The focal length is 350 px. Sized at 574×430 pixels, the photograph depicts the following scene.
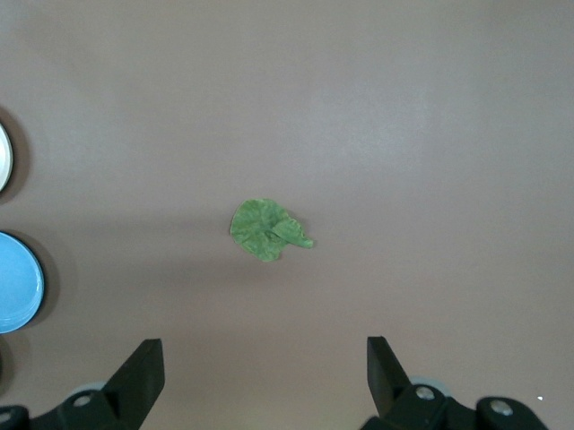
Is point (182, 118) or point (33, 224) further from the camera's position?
point (33, 224)

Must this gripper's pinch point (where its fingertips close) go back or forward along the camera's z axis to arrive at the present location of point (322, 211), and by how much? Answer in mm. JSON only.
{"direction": "forward", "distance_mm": 453}

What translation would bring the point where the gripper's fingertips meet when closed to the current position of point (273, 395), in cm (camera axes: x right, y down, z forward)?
(-2.0, 29.0, 50.9)

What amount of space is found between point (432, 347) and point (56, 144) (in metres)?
0.784

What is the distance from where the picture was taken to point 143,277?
0.650 meters

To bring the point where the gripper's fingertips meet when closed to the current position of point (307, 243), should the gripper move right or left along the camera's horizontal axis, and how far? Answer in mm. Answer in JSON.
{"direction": "right", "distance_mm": 43}

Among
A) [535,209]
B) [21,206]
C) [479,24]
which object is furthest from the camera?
[21,206]

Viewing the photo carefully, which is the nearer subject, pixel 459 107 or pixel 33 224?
pixel 459 107

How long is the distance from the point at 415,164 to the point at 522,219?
0.698 feet

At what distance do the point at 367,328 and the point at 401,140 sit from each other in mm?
346

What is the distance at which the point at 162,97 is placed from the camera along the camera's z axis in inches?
23.63

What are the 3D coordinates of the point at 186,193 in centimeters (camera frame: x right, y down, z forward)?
(-18.3, -4.2, 62.3)

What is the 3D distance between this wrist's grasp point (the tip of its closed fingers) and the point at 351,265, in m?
0.481

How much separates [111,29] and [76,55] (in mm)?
78

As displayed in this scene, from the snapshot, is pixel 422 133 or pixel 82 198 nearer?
pixel 422 133

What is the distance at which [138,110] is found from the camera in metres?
0.606

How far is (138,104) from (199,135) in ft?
0.394

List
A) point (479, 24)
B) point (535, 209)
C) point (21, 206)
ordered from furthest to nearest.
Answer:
point (21, 206), point (535, 209), point (479, 24)

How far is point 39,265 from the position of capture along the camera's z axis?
63.4cm

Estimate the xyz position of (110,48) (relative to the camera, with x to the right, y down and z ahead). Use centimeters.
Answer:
(-30.7, -28.9, 59.2)

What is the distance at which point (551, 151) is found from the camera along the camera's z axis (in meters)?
0.582

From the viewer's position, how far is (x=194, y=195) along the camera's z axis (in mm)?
623

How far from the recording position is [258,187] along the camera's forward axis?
0.616 metres

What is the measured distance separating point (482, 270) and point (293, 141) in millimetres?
407

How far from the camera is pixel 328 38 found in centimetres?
57.4

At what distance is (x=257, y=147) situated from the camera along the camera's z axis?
23.83 inches

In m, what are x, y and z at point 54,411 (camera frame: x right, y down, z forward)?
(-0.070, 0.058, 0.102)
